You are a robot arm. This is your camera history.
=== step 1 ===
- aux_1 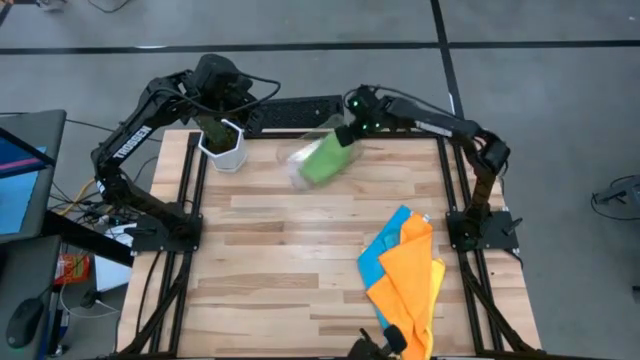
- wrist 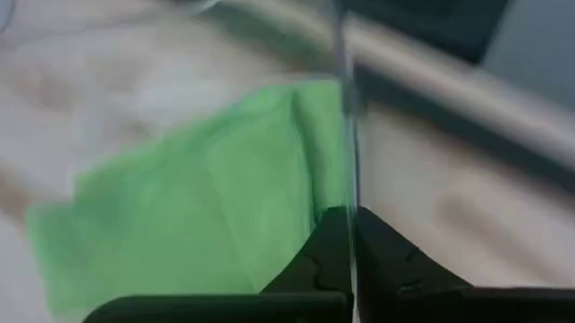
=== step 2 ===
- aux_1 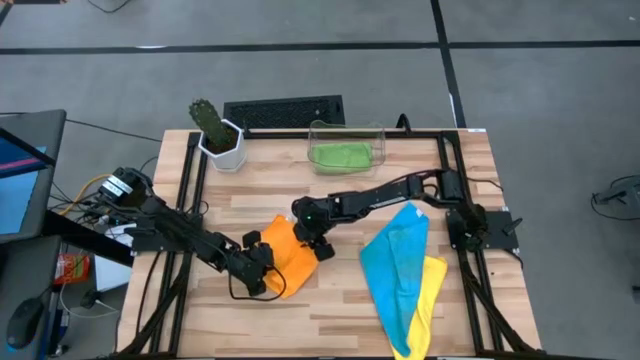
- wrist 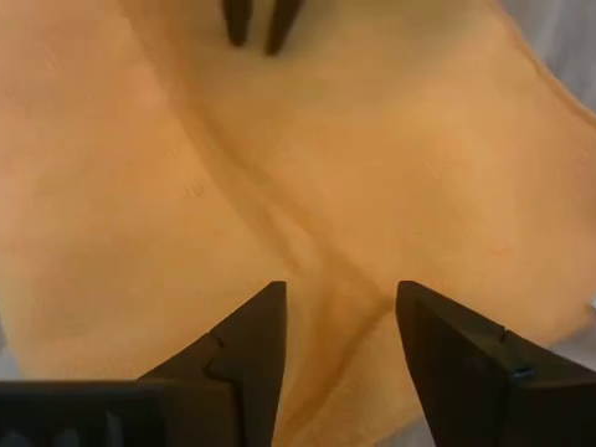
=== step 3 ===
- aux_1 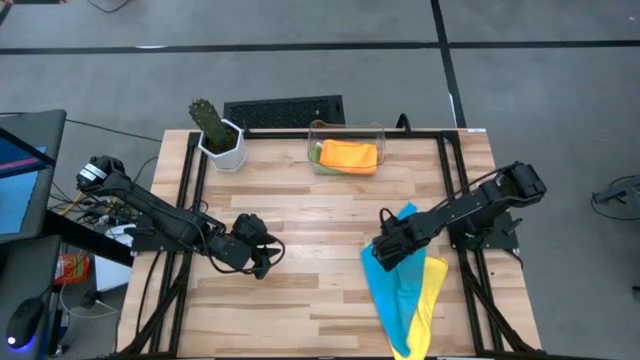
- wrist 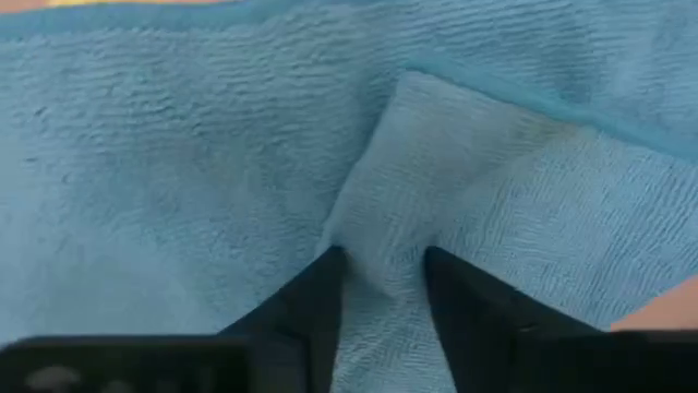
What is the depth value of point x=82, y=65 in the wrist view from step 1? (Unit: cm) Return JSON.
{"result_cm": 31.9}
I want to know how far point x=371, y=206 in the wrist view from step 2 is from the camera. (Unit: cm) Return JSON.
{"result_cm": 14.3}
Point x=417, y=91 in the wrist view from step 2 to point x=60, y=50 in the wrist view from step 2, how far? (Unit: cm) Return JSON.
{"result_cm": 13.2}
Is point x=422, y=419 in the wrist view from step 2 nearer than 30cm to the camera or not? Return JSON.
{"result": true}
